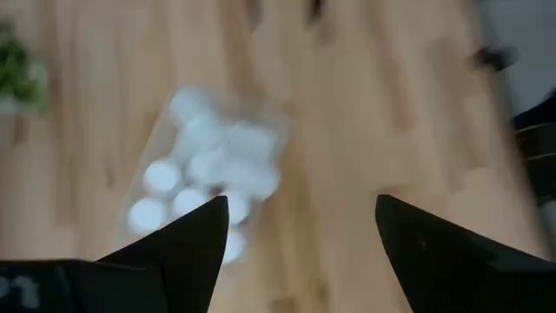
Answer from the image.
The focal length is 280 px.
The depth of the surface at <83, 252> is 346 mm.
The depth of the surface at <270, 296> is 358 mm.
The depth of the surface at <456, 56> is 424 mm.
The depth of the surface at <534, 51> is 441 mm.
The depth of the surface at <499, 227> is 394 mm.
The depth of the surface at <109, 49> is 382 mm.
